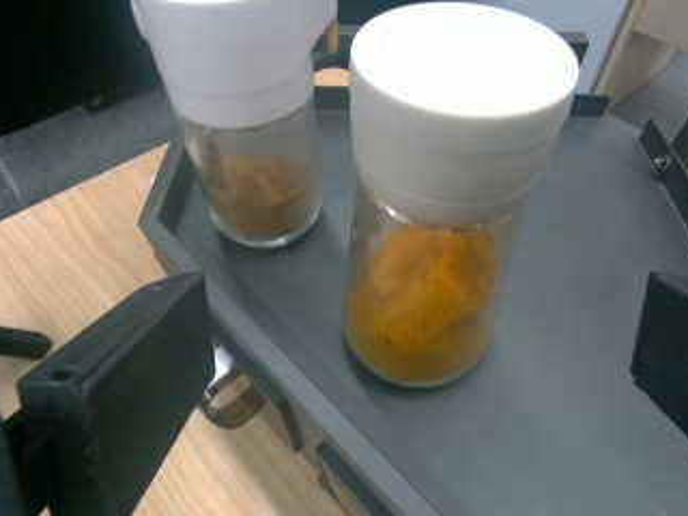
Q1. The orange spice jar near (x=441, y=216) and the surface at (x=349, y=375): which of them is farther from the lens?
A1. The surface at (x=349, y=375)

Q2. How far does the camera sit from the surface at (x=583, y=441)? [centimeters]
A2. 17.3 cm

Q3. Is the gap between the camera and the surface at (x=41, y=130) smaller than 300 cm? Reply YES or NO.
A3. YES

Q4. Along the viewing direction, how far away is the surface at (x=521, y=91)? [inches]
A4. 3.8 in

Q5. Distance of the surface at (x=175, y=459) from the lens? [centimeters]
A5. 28.8 cm

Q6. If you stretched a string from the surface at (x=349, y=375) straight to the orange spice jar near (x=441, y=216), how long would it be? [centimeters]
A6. 10.0 cm

